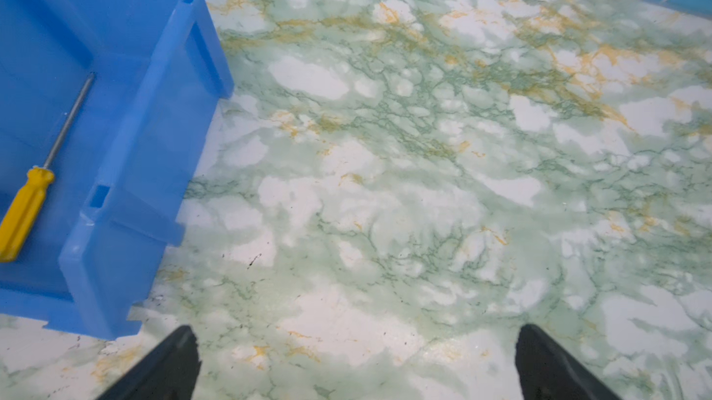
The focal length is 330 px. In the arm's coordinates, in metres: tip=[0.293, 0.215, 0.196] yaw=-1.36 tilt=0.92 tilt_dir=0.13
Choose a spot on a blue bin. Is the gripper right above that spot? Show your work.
Blue bin: pixel (56, 5)
Where the gripper would land: (318, 330)
Error right in the picture ≈ -0.229 m
Error up in the picture ≈ 0.231 m
Picture right, in the arm's axes = (cos(yaw), sin(yaw)) = (cos(-1.36), sin(-1.36)) = (0.209, -0.978)
Picture up, in the arm's axes = (-sin(yaw), cos(yaw)) = (0.978, 0.209)
Move = error right * picture right + error up * picture up = -0.229 * (0.209, -0.978) + 0.231 * (0.978, 0.209) = (0.178, 0.272) m
New position = tip + move = (0.293, 0.215) + (0.178, 0.272) = (0.471, 0.487) m
Length of the move = sqrt(0.178^2 + 0.272^2) = 0.325 m
Lined up (within 0.02 m)? 0.325 >= 0.02, so no
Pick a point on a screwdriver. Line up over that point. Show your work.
Screwdriver: pixel (17, 223)
Where the gripper would land: (318, 330)
Error right in the picture ≈ -0.227 m
Error up in the picture ≈ 0.069 m
Picture right, in the arm's axes = (cos(yaw), sin(yaw)) = (cos(-1.36), sin(-1.36)) = (0.209, -0.978)
Picture up, in the arm's axes = (-sin(yaw), cos(yaw)) = (0.978, 0.209)
Move = error right * picture right + error up * picture up = -0.227 * (0.209, -0.978) + 0.069 * (0.978, 0.209) = (0.020, 0.236) m
New position = tip + move = (0.293, 0.215) + (0.020, 0.236) = (0.313, 0.451) m
Length of the move = sqrt(0.020^2 + 0.236^2) = 0.237 m
Lined up to begin with (within 0.02 m)? 0.237 >= 0.02, so no
